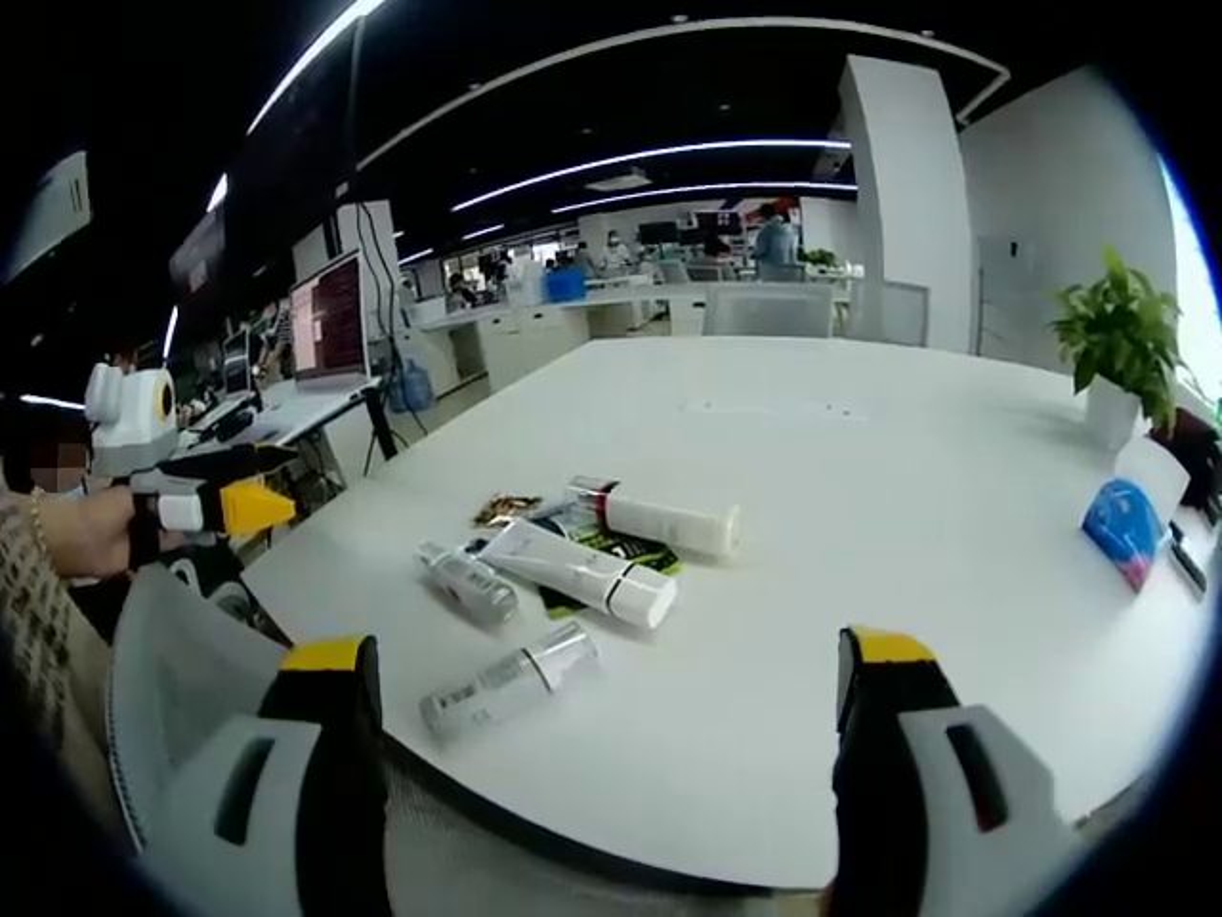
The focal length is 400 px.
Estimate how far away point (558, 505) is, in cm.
43.6
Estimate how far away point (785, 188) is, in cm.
446.9
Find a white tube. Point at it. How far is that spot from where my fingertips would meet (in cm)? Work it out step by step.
Where the fingertips would meet: at (640, 621), depth ≈ 12.8 cm
White tube: at (634, 593), depth ≈ 27.0 cm
Ahead = object depth − fingertip depth = 27.0 − 12.8 = 14.2 cm
Right of the fingertips ≈ 0.8 cm
Down from the fingertips ≈ 4.0 cm
Straight-line distance = √(ahead² + right² + down²) = √(14.2² + 0.8² + 4.0²) = 14.8 cm
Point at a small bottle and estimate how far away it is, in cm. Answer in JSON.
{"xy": [531, 673], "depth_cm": 22.0}
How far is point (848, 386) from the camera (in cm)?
63.6
